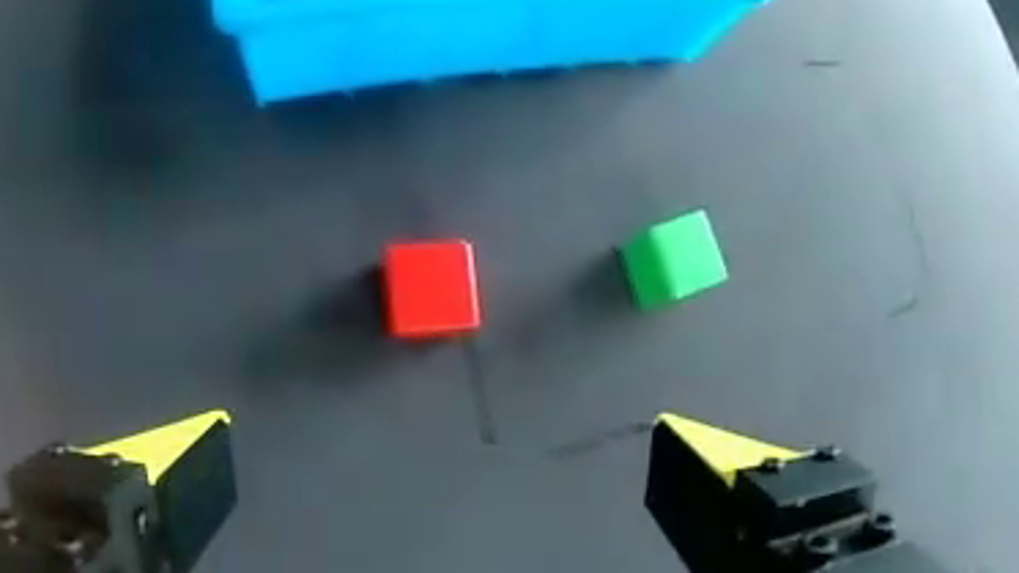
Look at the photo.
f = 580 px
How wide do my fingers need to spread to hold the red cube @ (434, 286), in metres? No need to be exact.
0.03

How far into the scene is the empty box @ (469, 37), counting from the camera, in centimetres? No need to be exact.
21

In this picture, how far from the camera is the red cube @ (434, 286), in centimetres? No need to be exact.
20

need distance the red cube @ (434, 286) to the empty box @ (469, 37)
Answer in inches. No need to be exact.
4

